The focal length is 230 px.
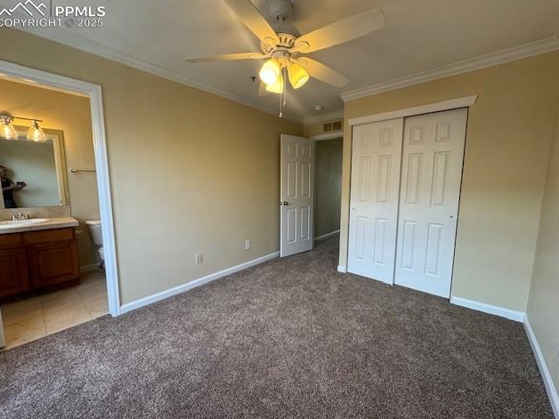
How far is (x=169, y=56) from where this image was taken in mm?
2096

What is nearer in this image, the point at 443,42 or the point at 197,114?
the point at 443,42

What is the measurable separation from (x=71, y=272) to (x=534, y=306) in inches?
183

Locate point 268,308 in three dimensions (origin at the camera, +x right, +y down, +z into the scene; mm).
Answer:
(-115, 1006, 2341)

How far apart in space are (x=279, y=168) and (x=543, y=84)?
114 inches

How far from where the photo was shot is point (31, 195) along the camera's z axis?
2820mm

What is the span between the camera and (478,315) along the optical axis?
2.23m

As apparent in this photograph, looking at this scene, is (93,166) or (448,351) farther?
(93,166)

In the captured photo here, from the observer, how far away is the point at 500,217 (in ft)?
7.09

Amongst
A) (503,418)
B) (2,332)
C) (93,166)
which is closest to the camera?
(503,418)

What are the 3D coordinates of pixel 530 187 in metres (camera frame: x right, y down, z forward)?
(2.19, -0.19, 2.02)

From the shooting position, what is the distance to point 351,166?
3.09m

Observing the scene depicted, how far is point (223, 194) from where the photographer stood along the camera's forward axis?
3024mm

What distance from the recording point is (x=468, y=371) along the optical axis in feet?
5.16

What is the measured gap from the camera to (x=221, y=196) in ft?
9.83

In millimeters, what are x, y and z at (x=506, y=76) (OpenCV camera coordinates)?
(2028, -1191, 2069)

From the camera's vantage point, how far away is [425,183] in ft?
8.45

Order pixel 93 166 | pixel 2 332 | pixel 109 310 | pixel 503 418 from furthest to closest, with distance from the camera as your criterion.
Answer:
1. pixel 93 166
2. pixel 109 310
3. pixel 2 332
4. pixel 503 418

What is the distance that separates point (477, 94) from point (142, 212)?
136 inches

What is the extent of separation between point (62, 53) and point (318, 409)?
308cm

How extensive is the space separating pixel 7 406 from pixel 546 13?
413cm

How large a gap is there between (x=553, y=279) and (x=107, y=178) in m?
3.52
